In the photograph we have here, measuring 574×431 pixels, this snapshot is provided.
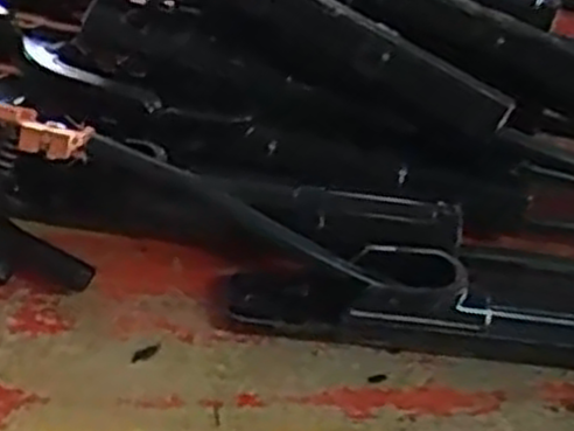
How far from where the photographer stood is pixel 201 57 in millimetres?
394

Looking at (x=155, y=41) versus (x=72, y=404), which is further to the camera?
(x=155, y=41)

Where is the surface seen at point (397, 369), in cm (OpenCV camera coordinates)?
(4.1, 5.7, 35.5)

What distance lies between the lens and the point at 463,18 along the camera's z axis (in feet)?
1.293

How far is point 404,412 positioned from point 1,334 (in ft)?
0.494

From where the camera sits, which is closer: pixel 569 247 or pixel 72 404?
pixel 72 404

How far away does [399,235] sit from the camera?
35.0 centimetres

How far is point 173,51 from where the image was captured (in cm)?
39.4

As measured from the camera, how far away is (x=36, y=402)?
1.076 ft

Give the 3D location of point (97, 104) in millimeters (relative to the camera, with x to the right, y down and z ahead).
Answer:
(-78, -46, 377)

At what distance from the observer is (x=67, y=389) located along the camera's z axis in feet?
1.093

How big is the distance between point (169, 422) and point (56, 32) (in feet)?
0.588

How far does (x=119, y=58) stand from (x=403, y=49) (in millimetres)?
122

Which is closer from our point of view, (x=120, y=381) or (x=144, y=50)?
(x=120, y=381)

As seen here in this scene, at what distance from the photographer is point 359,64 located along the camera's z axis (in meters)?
0.378

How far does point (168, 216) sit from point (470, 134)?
124mm

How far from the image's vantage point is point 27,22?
40.1 centimetres

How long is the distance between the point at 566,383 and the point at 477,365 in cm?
3.4

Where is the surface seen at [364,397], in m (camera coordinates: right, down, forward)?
(0.028, 0.066, 0.346)

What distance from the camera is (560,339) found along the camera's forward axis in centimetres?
35.4
